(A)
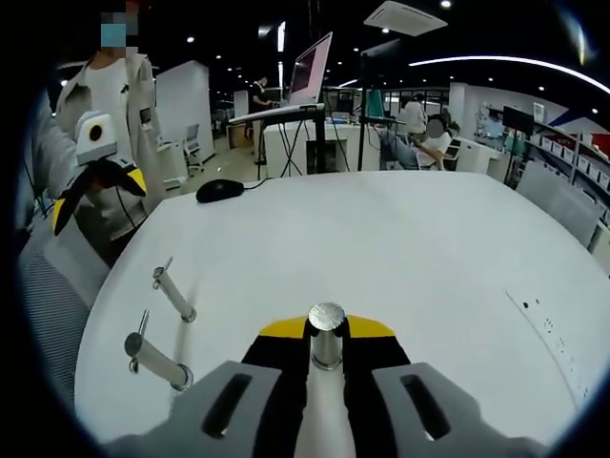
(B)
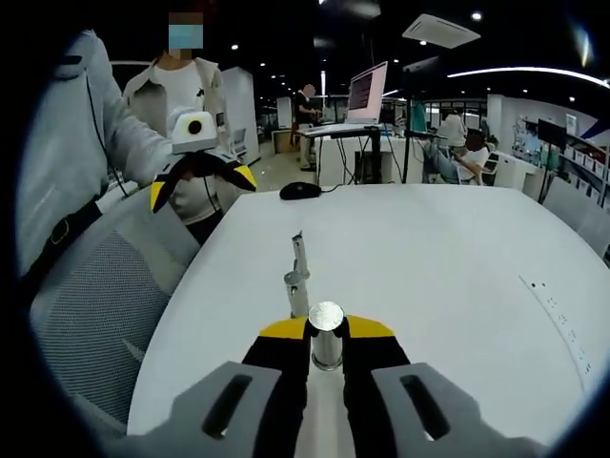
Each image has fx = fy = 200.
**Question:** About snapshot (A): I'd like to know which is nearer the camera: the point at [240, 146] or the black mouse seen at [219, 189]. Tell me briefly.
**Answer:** That would be the black mouse seen at [219, 189].

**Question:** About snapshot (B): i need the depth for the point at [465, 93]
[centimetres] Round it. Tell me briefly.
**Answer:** About 348 cm from the camera.

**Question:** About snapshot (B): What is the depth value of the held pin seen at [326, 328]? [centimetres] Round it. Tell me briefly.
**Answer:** It's 10 cm away.

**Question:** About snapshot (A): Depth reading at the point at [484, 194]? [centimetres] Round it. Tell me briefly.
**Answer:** Close to 44 cm.

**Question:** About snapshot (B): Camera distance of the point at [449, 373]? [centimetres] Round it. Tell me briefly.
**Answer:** Its depth is about 13 cm.

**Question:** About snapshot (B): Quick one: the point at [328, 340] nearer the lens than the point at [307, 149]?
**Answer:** yes

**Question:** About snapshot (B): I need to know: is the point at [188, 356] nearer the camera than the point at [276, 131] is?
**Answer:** yes

